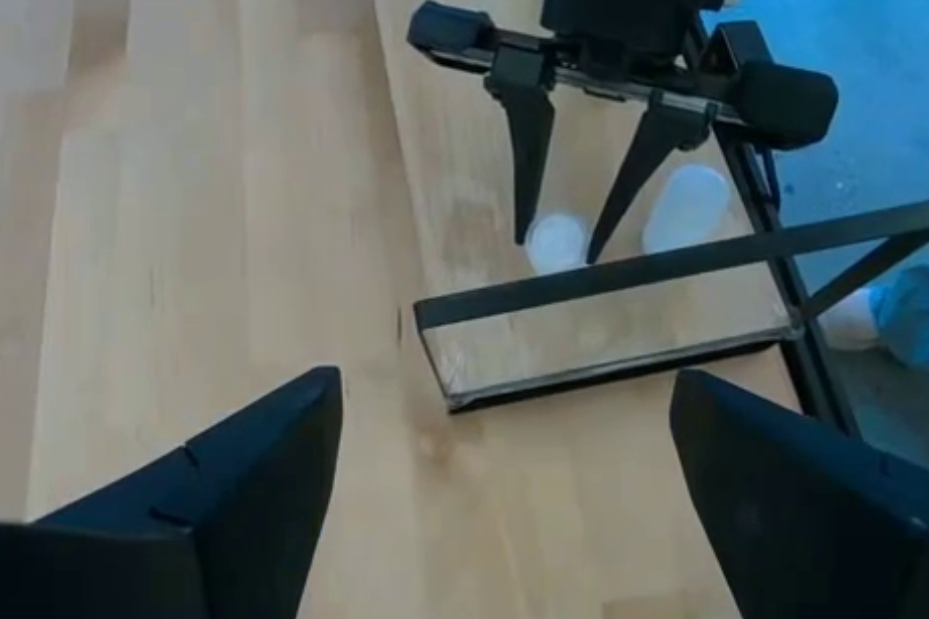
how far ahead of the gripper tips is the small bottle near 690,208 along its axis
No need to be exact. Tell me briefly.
226 millimeters forward.

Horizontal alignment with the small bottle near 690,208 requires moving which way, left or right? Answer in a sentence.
The answer is right.

